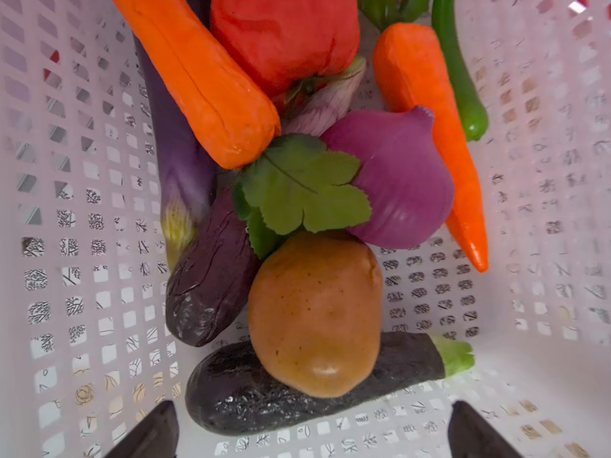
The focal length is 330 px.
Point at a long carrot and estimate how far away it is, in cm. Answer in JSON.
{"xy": [411, 73], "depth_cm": 17.8}
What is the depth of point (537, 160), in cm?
17.4
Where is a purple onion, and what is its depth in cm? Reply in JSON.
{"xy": [405, 179], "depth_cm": 14.4}
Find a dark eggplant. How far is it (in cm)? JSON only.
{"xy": [239, 401], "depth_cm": 15.4}
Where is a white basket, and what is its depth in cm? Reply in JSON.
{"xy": [607, 167], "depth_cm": 14.4}
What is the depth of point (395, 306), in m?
0.206
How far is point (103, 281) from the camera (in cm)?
14.6
